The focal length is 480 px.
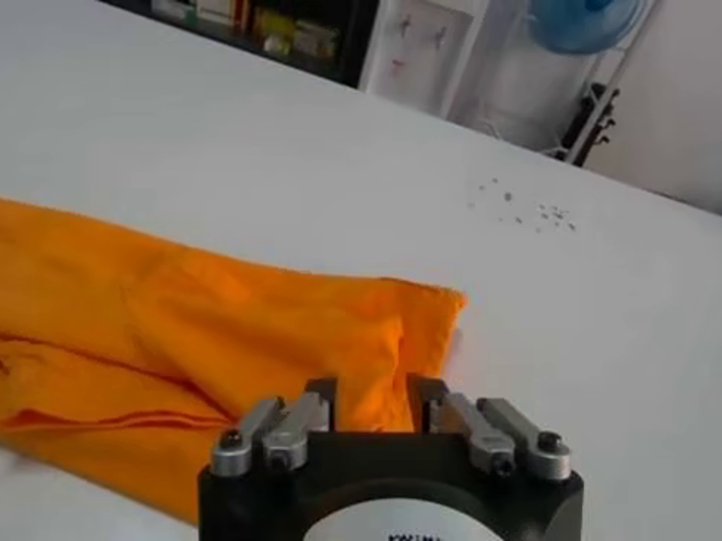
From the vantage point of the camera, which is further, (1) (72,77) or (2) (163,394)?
(1) (72,77)

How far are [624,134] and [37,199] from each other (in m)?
1.971

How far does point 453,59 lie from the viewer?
1.446 metres

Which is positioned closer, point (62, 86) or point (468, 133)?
point (62, 86)

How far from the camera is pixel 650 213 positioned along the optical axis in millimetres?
567

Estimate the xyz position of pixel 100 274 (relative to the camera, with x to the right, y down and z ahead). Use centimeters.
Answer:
(-15.1, 0.2, 27.5)

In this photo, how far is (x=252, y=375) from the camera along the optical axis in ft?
0.858

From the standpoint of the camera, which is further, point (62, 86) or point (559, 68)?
point (559, 68)

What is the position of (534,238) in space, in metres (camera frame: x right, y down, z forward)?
(0.162, -0.030, 0.452)

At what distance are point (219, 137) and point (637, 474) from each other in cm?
41.3

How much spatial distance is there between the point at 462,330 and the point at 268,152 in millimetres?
246

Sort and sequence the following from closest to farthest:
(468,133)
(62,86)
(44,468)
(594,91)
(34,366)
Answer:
(44,468) < (34,366) < (62,86) < (468,133) < (594,91)

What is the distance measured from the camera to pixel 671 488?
0.277 meters

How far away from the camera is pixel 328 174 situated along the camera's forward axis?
1.458 feet

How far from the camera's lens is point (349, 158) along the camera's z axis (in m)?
0.477

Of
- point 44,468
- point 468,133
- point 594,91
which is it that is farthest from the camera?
point 594,91

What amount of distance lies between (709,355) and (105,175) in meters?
0.492

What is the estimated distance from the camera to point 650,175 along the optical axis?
1.885 meters

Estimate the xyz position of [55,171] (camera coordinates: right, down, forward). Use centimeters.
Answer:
(-22.5, -7.3, 34.7)

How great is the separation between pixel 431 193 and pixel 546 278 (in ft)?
0.439

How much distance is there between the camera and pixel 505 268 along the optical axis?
15.89 inches

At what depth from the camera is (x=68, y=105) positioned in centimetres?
41.9

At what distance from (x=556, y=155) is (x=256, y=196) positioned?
5.776 feet
